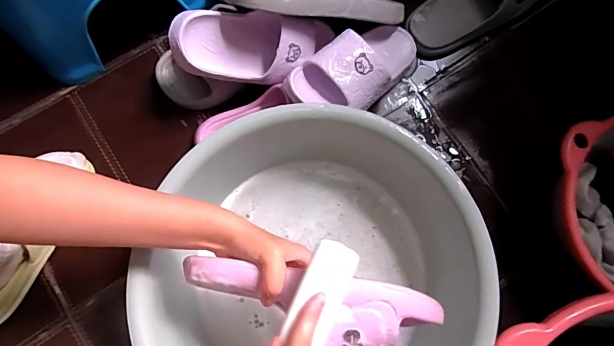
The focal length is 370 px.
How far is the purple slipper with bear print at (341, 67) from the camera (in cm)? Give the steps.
Edge pixels: (299, 102), (399, 26)
Real size across the line of sight ≈ 17.8 cm
Size in the image = √((399 - 299)² + (102 - 26)²) = 126 px
Distance from the camera = focal length · real size / size in the image = 370 · 17.8 / 126 = 52.3 cm
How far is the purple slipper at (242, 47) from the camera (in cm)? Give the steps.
Edge pixels: (169, 26), (330, 41)
Real size across the line of sight ≈ 22.4 cm
Size in the image = √((330 - 169)² + (41 - 26)²) = 162 px
Distance from the camera = focal length · real size / size in the image = 370 · 22.4 / 162 = 51.2 cm
